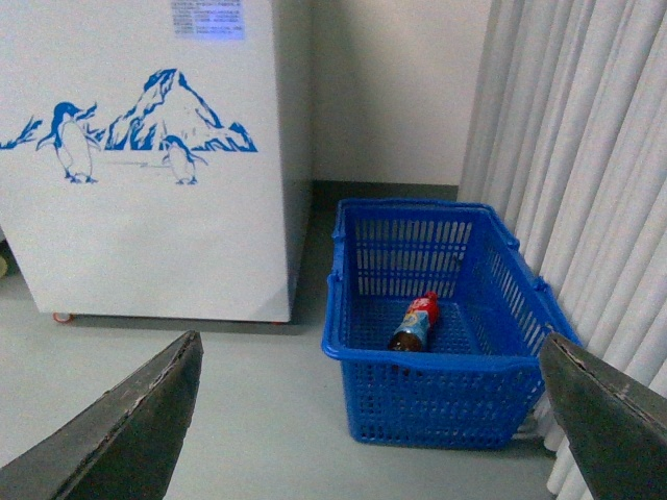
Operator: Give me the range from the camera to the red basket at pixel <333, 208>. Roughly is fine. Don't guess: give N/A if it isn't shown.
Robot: N/A
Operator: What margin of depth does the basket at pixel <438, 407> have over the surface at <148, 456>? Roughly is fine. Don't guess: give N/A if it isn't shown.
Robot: 52 cm.
